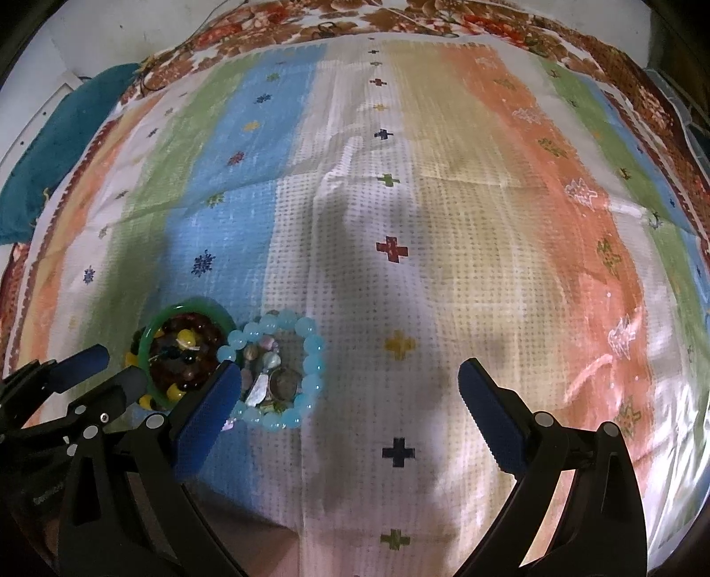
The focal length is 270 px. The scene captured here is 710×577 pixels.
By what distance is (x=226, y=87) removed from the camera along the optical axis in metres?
0.294

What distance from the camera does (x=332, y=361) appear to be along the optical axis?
14.6 centimetres

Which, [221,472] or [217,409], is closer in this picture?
[217,409]

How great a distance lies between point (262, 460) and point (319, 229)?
0.150m

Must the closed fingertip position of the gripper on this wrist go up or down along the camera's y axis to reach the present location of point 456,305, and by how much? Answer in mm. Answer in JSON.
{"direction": "up", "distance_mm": 28}

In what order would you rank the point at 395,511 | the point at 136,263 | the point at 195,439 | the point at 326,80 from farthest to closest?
the point at 326,80 > the point at 136,263 > the point at 395,511 > the point at 195,439

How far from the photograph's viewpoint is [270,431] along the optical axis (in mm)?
137

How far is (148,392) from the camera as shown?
13.0 centimetres

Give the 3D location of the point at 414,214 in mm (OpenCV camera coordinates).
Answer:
(40, -50, 173)

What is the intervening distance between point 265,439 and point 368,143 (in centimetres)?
22.8

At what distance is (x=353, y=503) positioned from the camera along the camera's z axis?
11.4cm

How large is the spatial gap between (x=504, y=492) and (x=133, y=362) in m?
0.262

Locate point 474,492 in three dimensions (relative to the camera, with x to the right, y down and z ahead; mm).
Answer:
(66, 111, 108)

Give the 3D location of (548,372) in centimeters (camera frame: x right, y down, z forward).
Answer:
(11.9, 5.0, 13.1)

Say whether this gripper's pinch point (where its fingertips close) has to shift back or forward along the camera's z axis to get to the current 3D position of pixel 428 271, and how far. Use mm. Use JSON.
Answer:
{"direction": "forward", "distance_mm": 29}

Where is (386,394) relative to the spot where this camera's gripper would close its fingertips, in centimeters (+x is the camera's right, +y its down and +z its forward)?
(1.6, 1.8, 0.6)

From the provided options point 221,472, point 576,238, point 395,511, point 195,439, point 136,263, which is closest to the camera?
point 195,439

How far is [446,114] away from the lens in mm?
216

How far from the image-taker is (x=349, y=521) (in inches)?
4.33

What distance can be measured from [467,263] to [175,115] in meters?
0.447

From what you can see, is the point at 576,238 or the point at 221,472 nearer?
the point at 221,472

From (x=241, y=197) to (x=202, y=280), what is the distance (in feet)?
0.239

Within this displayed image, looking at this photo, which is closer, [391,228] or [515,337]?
[515,337]

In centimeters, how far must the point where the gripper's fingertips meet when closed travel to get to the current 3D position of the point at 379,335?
2.5

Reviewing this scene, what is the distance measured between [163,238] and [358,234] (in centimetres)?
17.6

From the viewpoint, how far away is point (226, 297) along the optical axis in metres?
0.169

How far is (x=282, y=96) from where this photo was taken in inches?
10.16
